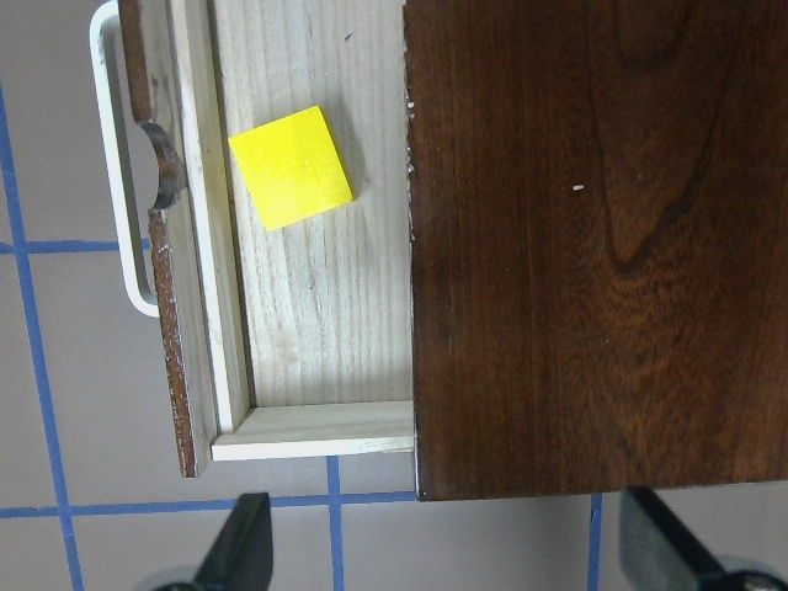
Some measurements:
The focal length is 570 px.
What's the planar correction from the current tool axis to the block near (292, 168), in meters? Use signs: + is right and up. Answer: [-0.066, 0.108]
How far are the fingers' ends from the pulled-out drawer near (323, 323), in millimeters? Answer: 208
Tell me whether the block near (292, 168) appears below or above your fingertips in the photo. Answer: above
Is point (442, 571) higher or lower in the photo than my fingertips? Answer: lower
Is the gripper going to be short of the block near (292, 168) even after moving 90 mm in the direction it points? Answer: yes
